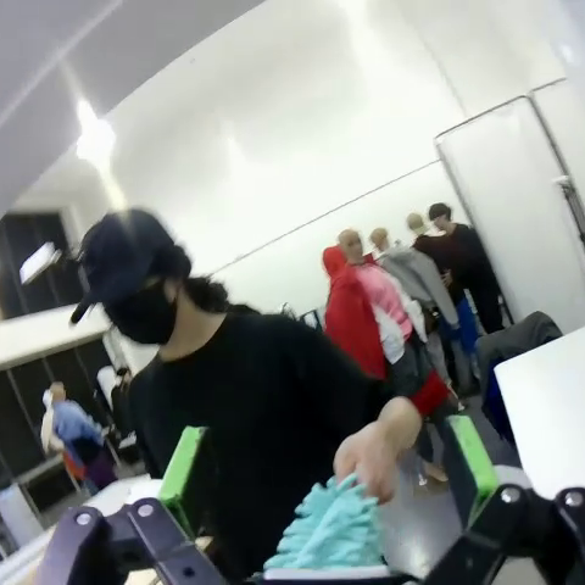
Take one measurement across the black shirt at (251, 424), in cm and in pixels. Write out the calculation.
True span ~ 34.2 cm
Edges: (176, 359), (317, 481)
Span in the image = sqrt((317 - 176)**2 + (481 - 359)**2) = 186 px
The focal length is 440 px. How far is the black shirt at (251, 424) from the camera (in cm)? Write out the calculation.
Depth = focal length * true span / span in the image = 440 * 34.2 / 186 = 80.9 cm
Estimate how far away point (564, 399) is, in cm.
107.8
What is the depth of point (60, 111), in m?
1.555
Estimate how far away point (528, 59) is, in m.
4.698
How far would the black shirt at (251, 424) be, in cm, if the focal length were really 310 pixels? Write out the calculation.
Depth = focal length * true span / span in the image = 310 * 34.2 / 186 = 57.0 cm
